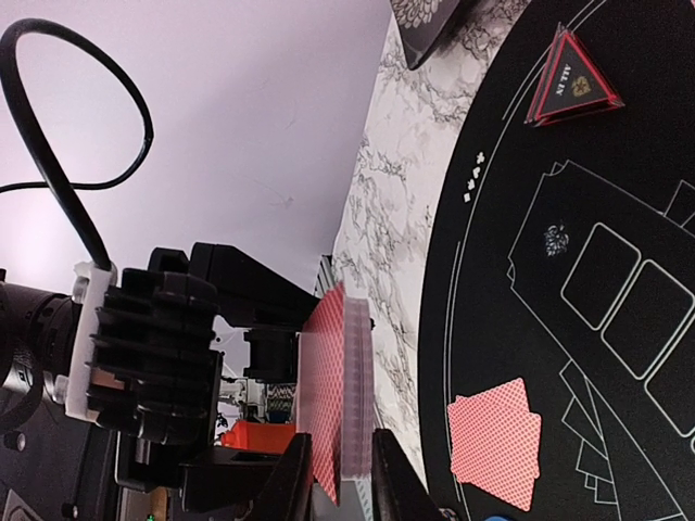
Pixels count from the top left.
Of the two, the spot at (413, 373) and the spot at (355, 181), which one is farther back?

the spot at (355, 181)

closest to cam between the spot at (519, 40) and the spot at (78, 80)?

the spot at (519, 40)

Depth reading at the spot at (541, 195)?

19.8 cm

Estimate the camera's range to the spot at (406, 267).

37.0 cm

